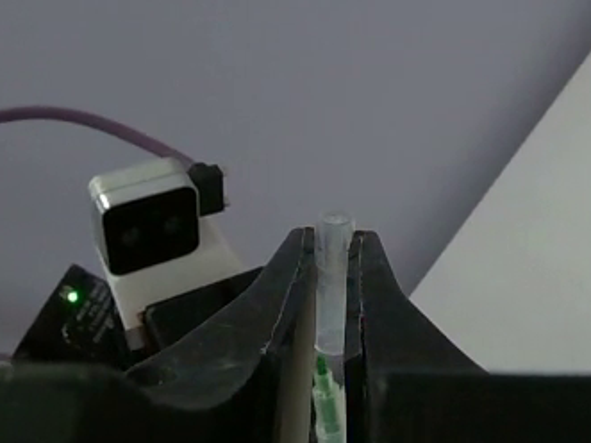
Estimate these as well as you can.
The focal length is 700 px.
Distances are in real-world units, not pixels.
Between the spot at 406,72 and the spot at 386,152, the distance is 0.101 m.
The additional distance from the camera to the spot at 175,91, beyond the spot at 108,224, is 0.474 m.
From where the picture was taken, the spot at 406,72 is about 0.836 m away.
The camera is separated from the spot at 386,152 by 0.845 m.
In this image, the depth of the spot at 152,211 is roughly 0.301 m.
